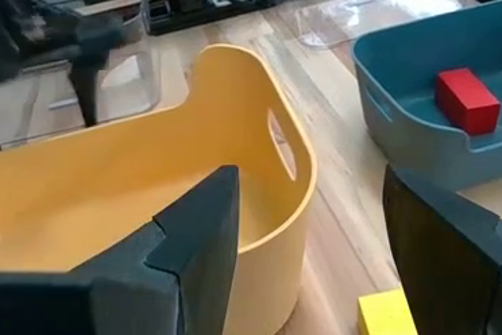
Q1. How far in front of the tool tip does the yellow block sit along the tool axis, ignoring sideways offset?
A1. 8.4 centimetres from the fingertips.

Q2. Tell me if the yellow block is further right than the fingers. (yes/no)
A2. Yes

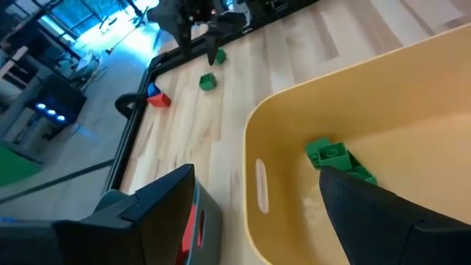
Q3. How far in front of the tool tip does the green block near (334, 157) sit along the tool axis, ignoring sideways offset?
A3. 15.2 centimetres from the fingertips.

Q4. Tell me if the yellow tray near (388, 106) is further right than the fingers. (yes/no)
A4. Yes

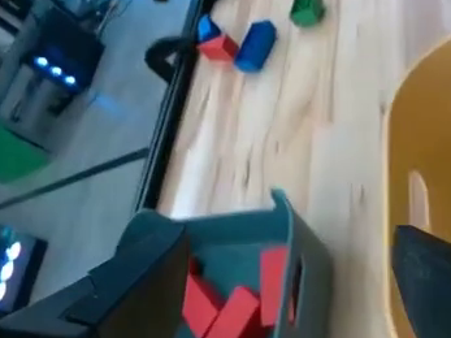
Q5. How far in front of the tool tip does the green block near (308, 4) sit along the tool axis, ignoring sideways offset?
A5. 43.8 centimetres from the fingertips.

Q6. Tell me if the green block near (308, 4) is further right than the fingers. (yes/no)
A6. Yes

